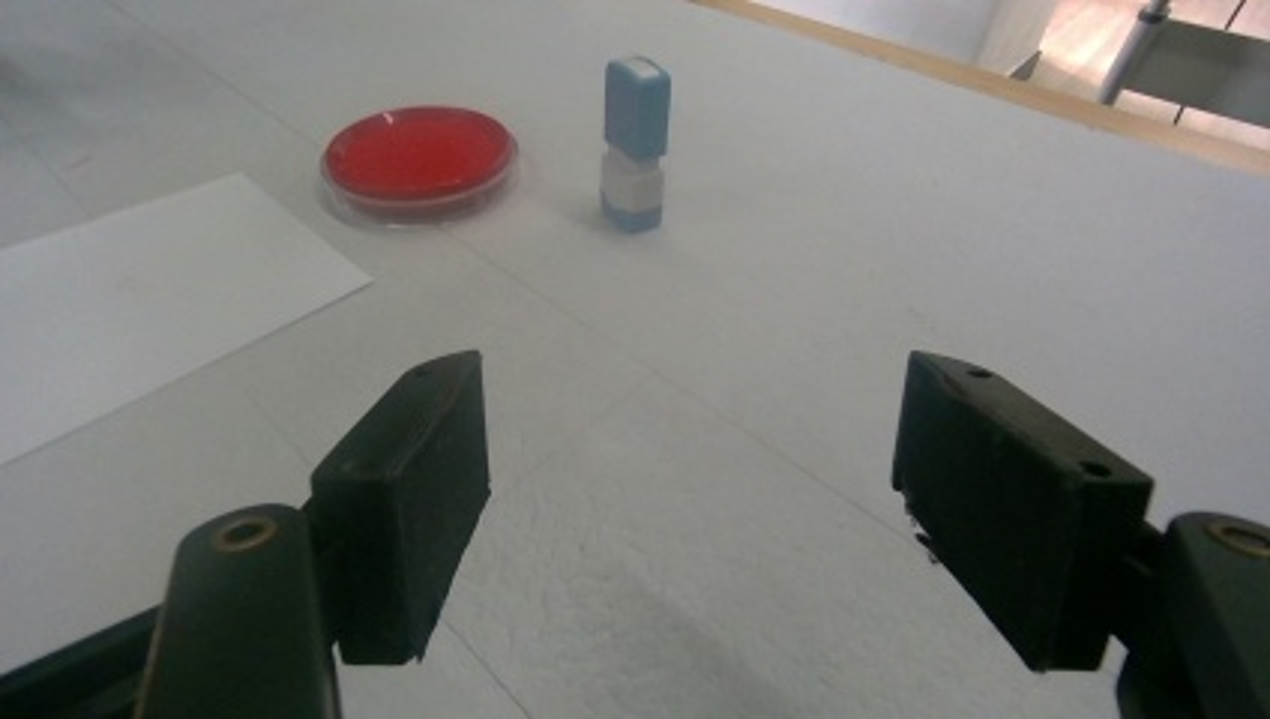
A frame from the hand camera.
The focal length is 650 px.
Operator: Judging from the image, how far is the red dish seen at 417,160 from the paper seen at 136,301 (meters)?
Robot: Approximately 0.113 meters.
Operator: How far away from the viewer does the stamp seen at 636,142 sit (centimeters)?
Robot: 23.1 centimeters or so.
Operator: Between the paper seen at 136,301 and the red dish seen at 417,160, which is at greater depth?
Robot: The red dish is further away.
